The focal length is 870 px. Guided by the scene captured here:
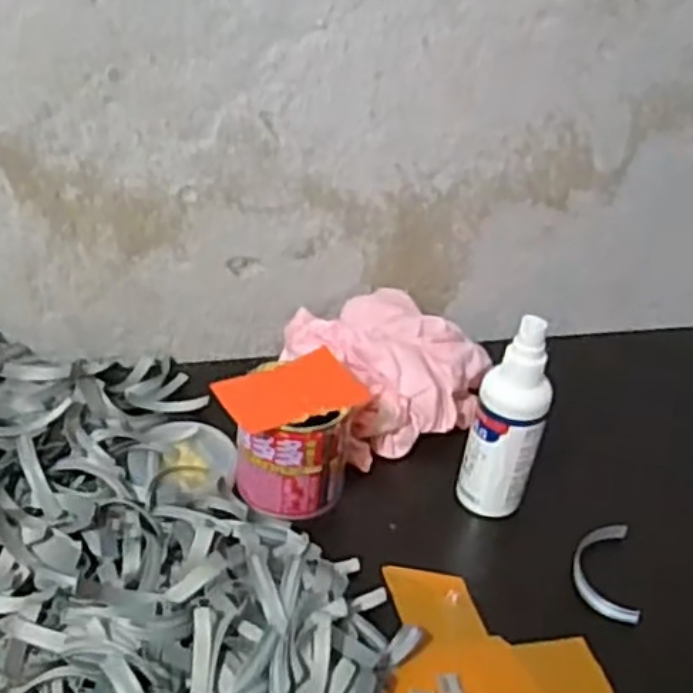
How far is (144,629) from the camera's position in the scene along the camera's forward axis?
40.1cm

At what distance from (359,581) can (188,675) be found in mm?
118

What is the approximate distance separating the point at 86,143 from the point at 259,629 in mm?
309

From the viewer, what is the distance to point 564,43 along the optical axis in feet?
1.878

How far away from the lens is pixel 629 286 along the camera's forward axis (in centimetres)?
71.6

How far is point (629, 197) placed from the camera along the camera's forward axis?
25.97 inches

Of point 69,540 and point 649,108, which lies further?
point 649,108

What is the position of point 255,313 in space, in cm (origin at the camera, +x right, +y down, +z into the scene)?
(-6.7, -2.3, 62.9)

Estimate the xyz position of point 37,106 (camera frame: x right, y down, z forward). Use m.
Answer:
(-0.181, -0.140, 0.508)

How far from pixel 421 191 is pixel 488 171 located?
4.9cm

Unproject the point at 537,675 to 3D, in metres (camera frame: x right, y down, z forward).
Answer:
(0.097, 0.168, 0.442)

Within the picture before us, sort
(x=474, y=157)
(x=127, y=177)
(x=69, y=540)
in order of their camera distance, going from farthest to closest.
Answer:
(x=474, y=157), (x=127, y=177), (x=69, y=540)

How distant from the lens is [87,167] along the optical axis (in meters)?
0.537

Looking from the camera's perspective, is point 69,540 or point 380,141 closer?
point 69,540

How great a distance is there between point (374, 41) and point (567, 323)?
29.0cm

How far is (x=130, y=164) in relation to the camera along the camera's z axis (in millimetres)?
544

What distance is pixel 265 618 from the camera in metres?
0.418

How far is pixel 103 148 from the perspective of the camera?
1.753 ft

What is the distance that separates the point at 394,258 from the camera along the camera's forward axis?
630 mm

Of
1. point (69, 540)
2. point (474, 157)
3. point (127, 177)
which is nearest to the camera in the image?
point (69, 540)

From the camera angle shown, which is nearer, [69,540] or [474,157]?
[69,540]

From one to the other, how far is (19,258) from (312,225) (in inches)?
7.68

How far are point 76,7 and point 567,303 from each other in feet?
1.388
